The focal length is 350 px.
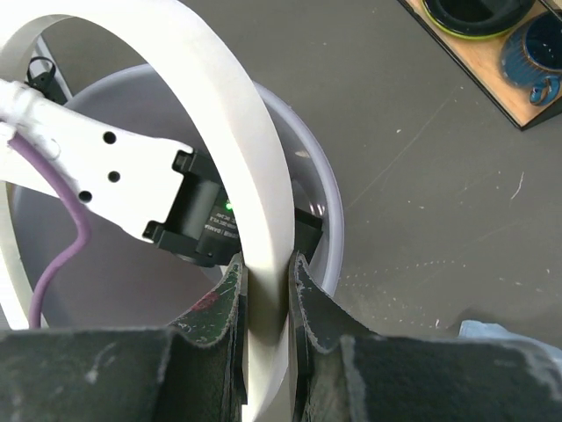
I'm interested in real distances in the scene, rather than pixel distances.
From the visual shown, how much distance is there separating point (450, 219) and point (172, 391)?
1.666 ft

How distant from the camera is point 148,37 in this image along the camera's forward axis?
0.111m

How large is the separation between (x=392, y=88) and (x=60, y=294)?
0.475m

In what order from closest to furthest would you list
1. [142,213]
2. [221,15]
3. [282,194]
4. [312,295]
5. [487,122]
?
[312,295] → [282,194] → [142,213] → [487,122] → [221,15]

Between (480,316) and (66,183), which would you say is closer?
(66,183)

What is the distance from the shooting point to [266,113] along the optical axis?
5.10 inches

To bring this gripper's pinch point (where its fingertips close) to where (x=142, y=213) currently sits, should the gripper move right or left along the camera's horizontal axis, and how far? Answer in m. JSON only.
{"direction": "left", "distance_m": 0.079}

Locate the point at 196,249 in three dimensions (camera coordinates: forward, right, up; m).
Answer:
(0.226, -0.056, -0.023)

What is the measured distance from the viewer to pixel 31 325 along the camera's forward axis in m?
0.243

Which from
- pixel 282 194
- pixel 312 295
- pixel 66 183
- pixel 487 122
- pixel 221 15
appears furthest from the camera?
pixel 221 15

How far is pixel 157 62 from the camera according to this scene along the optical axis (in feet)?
0.370

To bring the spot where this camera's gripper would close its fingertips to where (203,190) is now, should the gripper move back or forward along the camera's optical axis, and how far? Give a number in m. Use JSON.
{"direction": "forward", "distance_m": 0.074}

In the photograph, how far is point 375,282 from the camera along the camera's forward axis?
486 millimetres

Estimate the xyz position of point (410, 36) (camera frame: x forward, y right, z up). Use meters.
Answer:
(0.494, 0.188, 0.257)

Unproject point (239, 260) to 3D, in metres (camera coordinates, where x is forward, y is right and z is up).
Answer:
(0.132, -0.016, -0.018)

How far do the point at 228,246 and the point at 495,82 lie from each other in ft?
1.475

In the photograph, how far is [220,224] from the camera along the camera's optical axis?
0.230m

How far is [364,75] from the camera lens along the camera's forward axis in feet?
1.635

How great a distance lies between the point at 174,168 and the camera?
0.695ft

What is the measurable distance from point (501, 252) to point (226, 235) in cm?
41.7

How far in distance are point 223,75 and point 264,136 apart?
0.083 feet

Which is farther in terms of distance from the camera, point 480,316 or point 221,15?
point 221,15

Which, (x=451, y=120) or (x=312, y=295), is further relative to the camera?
(x=451, y=120)

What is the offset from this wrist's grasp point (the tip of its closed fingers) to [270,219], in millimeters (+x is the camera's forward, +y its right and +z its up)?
(-28, 0, 18)

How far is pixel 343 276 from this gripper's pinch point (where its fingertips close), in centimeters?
36.1

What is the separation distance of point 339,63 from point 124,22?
1.454 feet

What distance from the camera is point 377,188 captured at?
491mm
